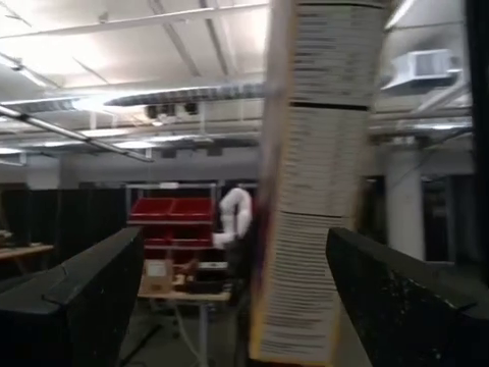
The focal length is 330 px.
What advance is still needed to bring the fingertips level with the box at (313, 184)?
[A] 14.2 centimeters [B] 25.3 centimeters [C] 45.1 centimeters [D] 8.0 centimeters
[D] 8.0 centimeters

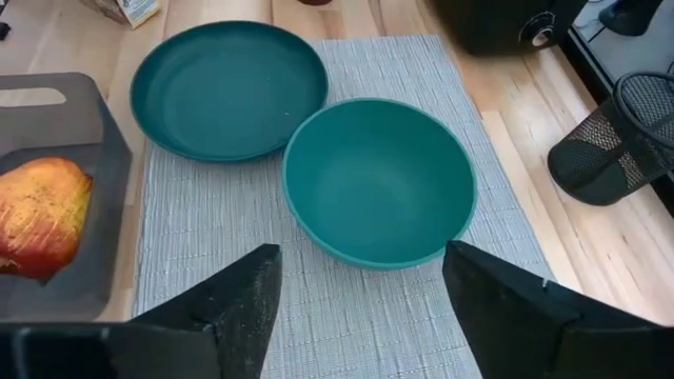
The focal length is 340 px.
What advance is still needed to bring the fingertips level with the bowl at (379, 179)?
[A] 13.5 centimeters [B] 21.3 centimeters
[B] 21.3 centimeters

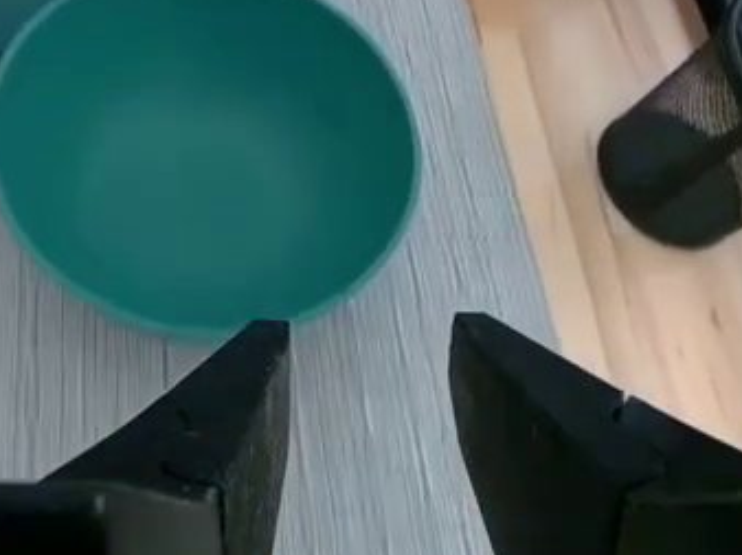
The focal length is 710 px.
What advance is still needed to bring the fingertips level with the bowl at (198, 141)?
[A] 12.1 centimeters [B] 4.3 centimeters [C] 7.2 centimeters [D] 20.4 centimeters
[D] 20.4 centimeters

